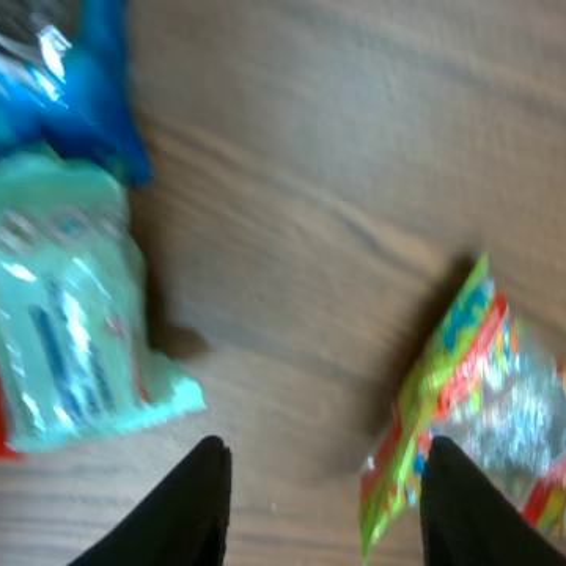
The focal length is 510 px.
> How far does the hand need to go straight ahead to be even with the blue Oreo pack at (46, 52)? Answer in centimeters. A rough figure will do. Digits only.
10
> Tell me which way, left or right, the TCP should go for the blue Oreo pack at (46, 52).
left
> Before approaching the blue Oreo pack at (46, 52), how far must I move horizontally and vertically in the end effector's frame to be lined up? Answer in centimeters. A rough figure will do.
8 to the left and 7 up
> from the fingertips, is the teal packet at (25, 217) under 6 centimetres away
No.
